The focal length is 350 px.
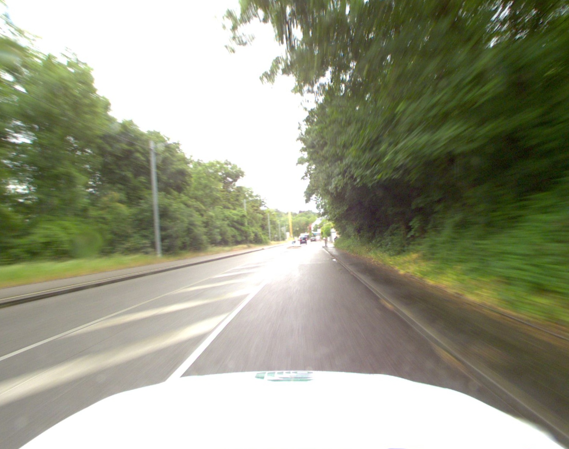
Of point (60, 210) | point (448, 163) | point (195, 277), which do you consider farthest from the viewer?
point (60, 210)

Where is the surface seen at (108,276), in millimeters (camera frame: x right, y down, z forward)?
(-7452, 2195, 14760)

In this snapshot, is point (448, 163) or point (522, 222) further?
point (448, 163)

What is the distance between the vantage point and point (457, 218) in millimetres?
11488

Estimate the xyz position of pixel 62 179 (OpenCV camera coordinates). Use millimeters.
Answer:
(-14728, -2901, 23354)

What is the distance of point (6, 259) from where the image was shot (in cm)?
1737

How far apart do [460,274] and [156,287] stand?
897 cm

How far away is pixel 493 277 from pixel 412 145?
3037mm

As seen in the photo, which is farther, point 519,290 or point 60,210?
point 60,210

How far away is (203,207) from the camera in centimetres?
4169

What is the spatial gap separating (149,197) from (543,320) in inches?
1132

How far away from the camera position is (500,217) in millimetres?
8156

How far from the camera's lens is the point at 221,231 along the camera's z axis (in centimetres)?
4651

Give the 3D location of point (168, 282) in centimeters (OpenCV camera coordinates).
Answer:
(-430, 211, 1293)

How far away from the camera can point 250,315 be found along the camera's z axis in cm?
700

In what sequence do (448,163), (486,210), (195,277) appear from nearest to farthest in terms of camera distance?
(486,210) → (448,163) → (195,277)

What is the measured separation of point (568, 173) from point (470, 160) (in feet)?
10.6

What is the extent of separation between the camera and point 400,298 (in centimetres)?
803

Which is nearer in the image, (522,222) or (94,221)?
(522,222)

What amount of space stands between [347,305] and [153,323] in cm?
409

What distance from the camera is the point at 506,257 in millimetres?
6894

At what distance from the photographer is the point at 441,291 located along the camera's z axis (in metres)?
8.42

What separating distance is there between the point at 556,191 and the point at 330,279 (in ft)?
23.9
